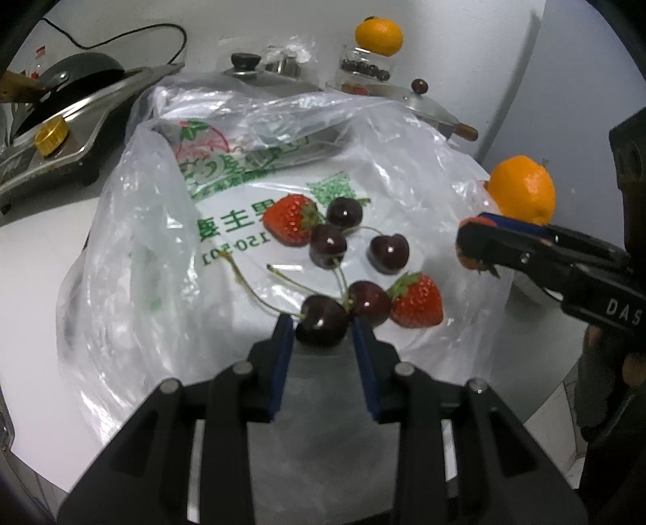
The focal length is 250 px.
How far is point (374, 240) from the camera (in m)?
0.17
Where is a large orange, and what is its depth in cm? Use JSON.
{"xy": [521, 186], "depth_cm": 18.7}
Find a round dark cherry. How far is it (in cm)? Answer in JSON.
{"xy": [389, 252], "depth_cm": 16.1}
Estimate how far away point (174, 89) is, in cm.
14.5
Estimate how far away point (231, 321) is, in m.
0.13
